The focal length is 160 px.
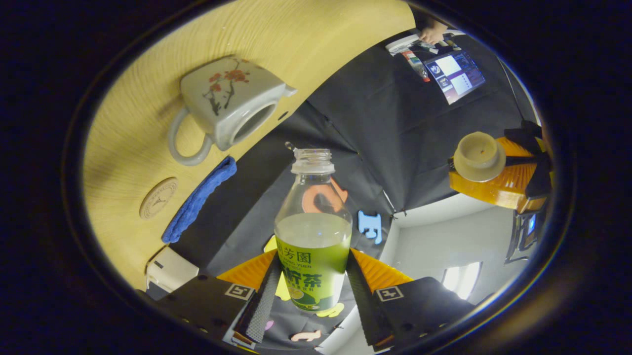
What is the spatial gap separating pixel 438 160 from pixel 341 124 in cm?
97.0

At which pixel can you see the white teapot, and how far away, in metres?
[222,98], 0.067 metres

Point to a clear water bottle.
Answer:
[313, 231]

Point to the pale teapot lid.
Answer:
(478,154)

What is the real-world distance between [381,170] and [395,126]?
0.397 meters

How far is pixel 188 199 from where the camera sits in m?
0.290

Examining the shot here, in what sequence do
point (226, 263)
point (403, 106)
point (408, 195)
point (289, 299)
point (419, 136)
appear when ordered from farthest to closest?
point (408, 195)
point (419, 136)
point (403, 106)
point (289, 299)
point (226, 263)

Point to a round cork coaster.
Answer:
(158, 197)

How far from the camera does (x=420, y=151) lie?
1093 millimetres

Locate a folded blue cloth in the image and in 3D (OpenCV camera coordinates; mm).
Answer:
[197,207], at (-334, 82, 341)

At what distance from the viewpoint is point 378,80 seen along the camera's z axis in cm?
72.1

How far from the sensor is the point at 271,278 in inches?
3.34

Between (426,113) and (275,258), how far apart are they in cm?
120.6

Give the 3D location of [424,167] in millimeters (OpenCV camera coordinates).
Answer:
(950, -136, 1172)

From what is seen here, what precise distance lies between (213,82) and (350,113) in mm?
927

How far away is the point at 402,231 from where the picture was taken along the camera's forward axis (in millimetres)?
2147

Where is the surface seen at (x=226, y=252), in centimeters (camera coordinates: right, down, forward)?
(-34.9, 31.0, 47.2)

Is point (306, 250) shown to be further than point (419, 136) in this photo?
No

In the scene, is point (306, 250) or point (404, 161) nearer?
point (306, 250)

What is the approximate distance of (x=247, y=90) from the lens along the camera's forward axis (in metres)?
0.075

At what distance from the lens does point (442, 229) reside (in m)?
1.668

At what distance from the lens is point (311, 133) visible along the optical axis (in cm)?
89.3
